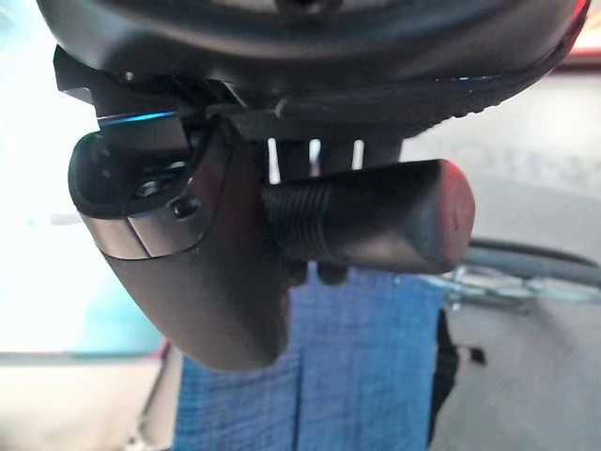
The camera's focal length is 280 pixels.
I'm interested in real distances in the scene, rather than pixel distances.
A straight line from the spot at (x=369, y=147) to the spot at (x=215, y=318) would be 83 millimeters long.
The camera's distance to the spot at (x=562, y=375) comes out to 601 millimeters.
Of the spot at (x=374, y=220) and the spot at (x=369, y=147), the camera is farther from the spot at (x=369, y=147).
The spot at (x=215, y=318) has a depth from the camera of 73 millimeters.
The nearer to the camera, of the spot at (x=484, y=153) and the spot at (x=126, y=239), is the spot at (x=126, y=239).
The 3D distance between the spot at (x=484, y=153) and the spot at (x=562, y=375) comes to 591 millimeters.
Measured in 3D, the distance from the spot at (x=126, y=239) to the spot at (x=442, y=197) is 71 millimeters.
The spot at (x=442, y=197) appears at a camera distance of 69 millimeters.
